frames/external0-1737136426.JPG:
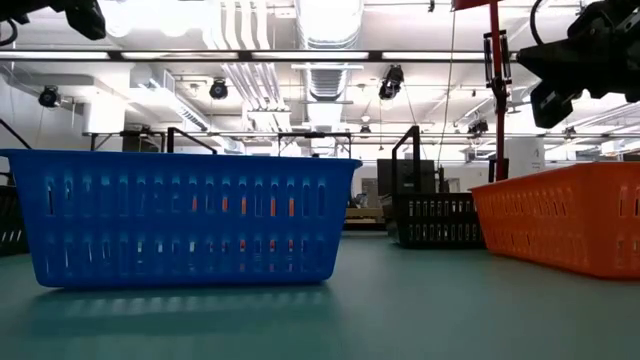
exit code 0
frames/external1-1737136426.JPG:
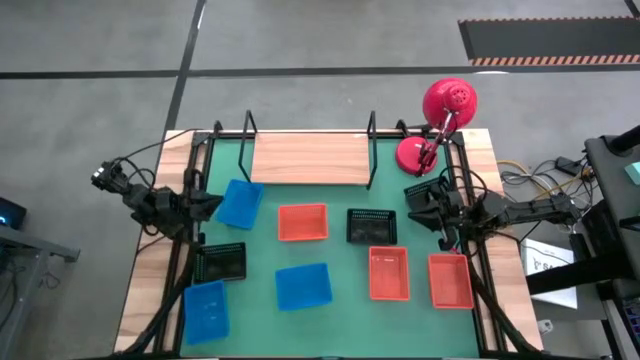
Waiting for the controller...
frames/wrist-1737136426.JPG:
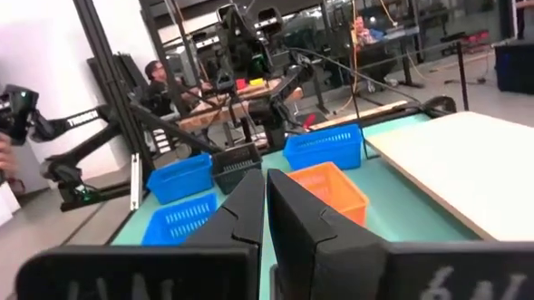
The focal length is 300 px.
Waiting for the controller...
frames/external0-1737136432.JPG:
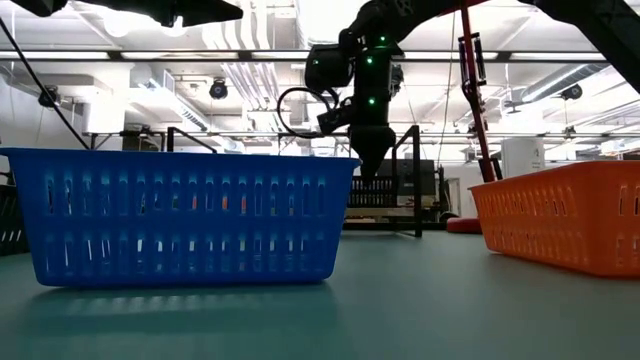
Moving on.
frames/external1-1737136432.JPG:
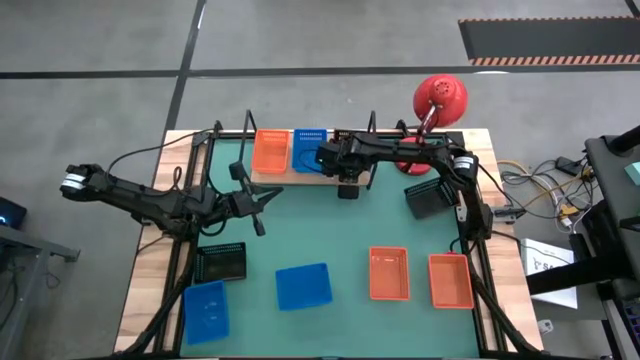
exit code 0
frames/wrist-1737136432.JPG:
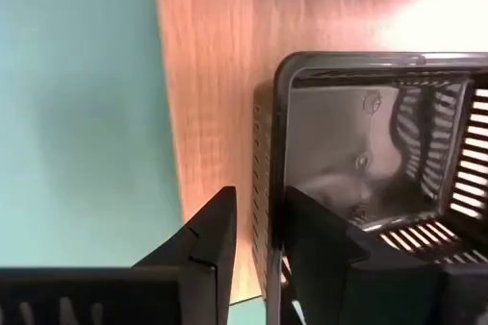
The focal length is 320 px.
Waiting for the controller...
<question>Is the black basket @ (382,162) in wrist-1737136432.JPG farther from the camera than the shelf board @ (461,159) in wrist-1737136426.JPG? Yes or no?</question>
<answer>no</answer>
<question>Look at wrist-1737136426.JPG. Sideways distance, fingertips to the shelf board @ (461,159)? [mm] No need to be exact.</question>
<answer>285 right</answer>
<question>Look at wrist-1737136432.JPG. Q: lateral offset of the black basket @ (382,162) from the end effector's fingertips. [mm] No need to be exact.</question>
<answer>73 right</answer>
